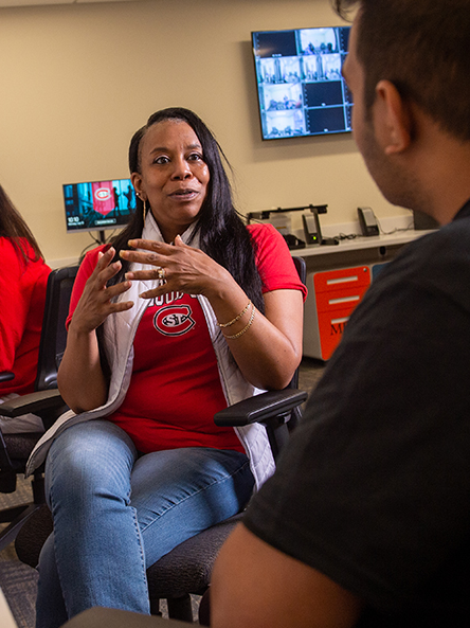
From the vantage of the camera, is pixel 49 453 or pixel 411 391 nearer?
pixel 411 391

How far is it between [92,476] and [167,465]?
18 cm

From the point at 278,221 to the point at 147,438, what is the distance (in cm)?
355

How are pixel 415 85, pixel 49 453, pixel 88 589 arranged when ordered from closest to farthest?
1. pixel 415 85
2. pixel 88 589
3. pixel 49 453

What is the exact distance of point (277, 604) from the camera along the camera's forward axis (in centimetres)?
48

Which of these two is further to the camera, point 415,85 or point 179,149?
point 179,149

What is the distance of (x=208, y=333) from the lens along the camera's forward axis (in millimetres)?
1508

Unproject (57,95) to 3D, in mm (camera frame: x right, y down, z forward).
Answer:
(-1224, -1505, 4426)

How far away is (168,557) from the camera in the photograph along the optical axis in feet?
3.82

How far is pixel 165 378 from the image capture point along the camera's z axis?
1.50 meters

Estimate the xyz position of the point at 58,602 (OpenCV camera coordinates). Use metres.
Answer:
(-0.32, 0.52, 1.16)

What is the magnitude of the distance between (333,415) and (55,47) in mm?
4559

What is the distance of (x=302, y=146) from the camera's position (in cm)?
497

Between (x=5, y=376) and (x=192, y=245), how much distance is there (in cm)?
79

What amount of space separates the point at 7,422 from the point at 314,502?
1712mm

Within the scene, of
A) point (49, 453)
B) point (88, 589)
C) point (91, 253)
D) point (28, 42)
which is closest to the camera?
point (88, 589)

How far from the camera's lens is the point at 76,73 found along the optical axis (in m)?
4.46

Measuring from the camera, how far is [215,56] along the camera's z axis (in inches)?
186

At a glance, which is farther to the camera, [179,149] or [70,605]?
[179,149]

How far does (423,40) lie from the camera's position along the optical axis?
1.77ft

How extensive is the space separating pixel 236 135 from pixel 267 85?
422 mm

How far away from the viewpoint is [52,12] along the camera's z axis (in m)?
4.38

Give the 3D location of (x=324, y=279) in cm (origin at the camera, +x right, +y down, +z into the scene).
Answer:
(63, -25, 455)
